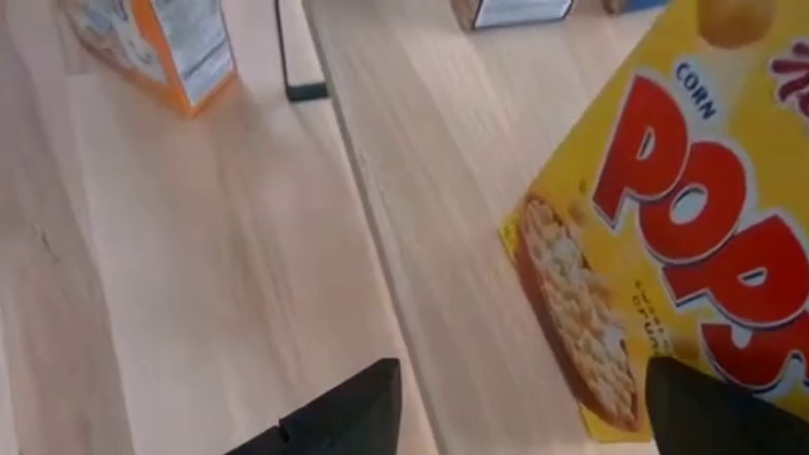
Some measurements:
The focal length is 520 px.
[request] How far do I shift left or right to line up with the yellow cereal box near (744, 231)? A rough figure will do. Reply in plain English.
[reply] Measured sideways from the fingers, the position of the yellow cereal box near (744, 231) is 31 mm to the right.
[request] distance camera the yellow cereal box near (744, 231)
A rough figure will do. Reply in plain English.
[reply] By my estimate, the yellow cereal box near (744, 231) is 81 mm from the camera.
